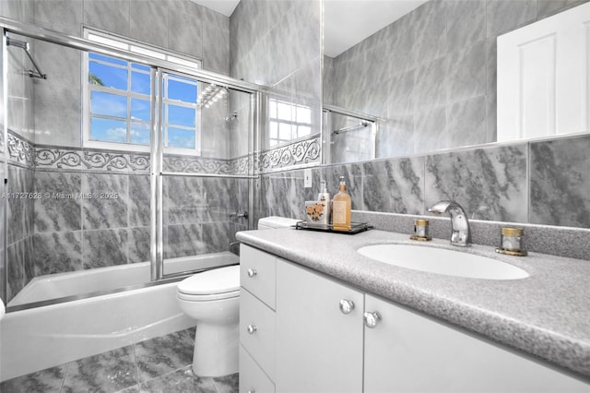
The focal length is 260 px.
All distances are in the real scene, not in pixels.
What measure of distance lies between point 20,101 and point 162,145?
0.88 metres

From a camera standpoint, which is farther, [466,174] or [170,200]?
[170,200]

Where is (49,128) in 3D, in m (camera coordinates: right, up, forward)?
(-1.94, 0.53, 2.08)

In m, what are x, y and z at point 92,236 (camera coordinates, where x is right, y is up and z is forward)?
(-1.72, -0.34, 2.24)

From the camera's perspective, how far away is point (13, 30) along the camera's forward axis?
4.92 ft

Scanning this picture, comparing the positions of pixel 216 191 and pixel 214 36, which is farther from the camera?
pixel 214 36

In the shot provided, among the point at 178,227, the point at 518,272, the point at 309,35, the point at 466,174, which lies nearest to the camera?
the point at 518,272

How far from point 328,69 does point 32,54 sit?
2.15 metres

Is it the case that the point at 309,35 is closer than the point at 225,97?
Yes

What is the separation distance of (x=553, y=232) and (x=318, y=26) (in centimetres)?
161

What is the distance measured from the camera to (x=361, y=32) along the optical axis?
1.35 metres

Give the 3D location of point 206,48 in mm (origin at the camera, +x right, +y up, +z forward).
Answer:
(-992, 1650, 2939)

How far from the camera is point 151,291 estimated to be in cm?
180

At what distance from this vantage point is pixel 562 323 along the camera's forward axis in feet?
1.08

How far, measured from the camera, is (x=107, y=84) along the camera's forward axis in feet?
7.69

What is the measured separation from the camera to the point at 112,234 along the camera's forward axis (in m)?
2.31

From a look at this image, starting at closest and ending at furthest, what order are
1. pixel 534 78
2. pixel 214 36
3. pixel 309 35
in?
pixel 534 78
pixel 309 35
pixel 214 36

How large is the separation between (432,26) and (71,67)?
8.68ft

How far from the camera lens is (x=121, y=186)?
7.66 ft

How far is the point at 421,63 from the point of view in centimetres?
107

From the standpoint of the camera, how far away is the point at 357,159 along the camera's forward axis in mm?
1368

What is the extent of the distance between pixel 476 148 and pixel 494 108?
0.14m

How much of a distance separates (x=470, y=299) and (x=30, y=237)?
268cm
